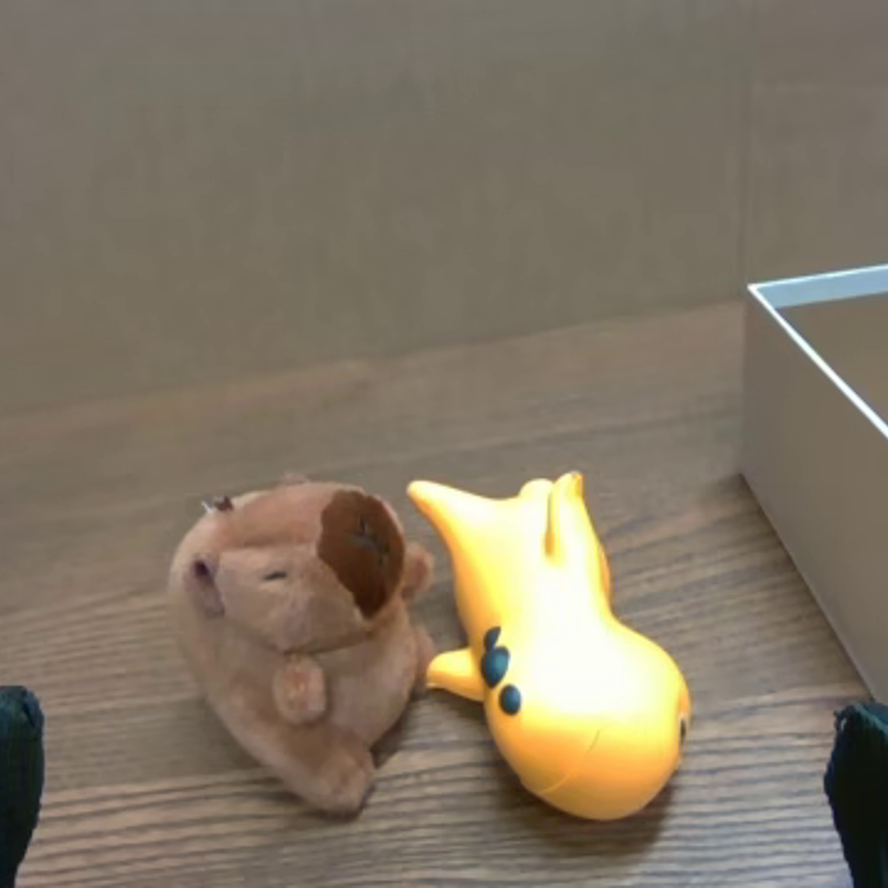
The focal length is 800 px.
Which direction, left or right as seen in the image, should the brown plush animal be nudged to get it farther from the yellow toy?
Left

Turned a quarter turn counterclockwise, would the yellow toy sit above the brown plush animal in the picture?
Yes

